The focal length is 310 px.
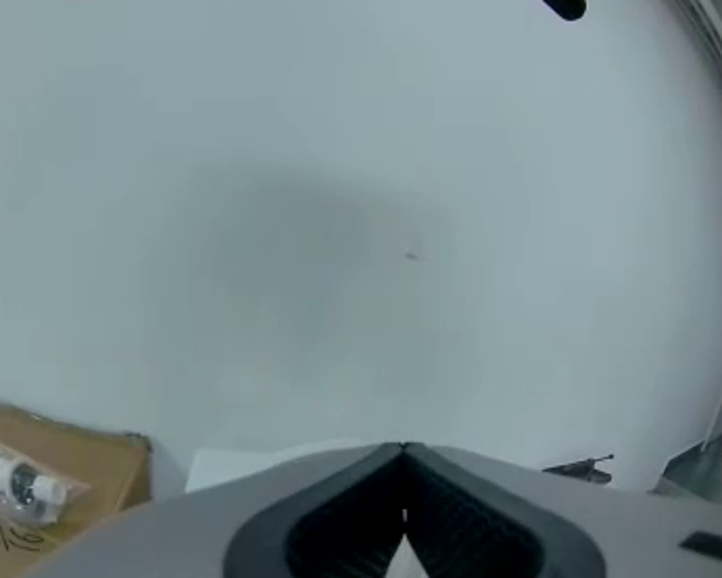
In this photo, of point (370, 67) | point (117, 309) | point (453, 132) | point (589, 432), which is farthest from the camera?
point (589, 432)

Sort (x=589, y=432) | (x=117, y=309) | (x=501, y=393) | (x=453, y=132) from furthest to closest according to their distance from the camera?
(x=589, y=432) → (x=501, y=393) → (x=453, y=132) → (x=117, y=309)

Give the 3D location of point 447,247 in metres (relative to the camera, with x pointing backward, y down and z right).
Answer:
(-0.562, -0.078, 0.159)

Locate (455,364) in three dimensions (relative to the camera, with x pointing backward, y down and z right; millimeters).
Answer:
(-597, 151, 187)

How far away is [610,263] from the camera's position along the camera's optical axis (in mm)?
713

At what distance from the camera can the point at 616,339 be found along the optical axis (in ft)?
2.505

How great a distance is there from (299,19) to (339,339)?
547 mm

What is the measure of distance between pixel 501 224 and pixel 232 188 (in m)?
0.497

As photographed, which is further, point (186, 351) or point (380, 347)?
point (380, 347)

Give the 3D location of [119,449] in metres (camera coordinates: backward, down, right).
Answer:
(-0.400, 0.244, -0.378)

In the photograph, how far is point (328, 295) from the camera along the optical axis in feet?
1.676

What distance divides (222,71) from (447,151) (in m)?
0.403

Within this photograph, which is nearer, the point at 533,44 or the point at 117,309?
the point at 117,309

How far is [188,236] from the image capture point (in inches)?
17.36

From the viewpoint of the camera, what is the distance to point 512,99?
0.566m

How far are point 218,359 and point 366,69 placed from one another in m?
0.537

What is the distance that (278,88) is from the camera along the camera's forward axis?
0.447 metres

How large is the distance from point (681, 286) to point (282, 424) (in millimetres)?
1467

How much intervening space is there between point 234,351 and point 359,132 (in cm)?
40.6

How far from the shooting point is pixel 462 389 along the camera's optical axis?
0.609 m

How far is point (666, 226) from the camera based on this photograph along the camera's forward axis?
31.74 inches

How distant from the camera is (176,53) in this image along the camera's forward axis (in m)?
0.394

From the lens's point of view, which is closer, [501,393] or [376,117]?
[376,117]
